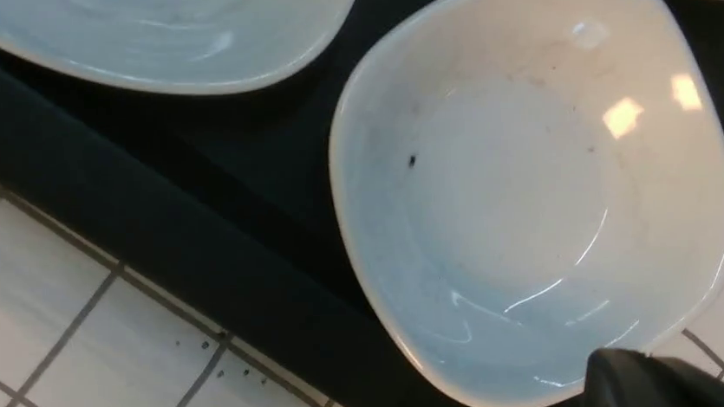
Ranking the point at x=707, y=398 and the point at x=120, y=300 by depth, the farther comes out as the point at x=120, y=300.
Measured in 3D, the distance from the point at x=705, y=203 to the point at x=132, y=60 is 182 mm.
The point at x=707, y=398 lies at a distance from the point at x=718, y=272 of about 166 mm.
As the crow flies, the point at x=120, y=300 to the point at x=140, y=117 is 55 mm.
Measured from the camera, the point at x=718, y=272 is 251 mm away.
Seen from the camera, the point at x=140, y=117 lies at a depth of 227 mm.
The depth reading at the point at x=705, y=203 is 255 mm.
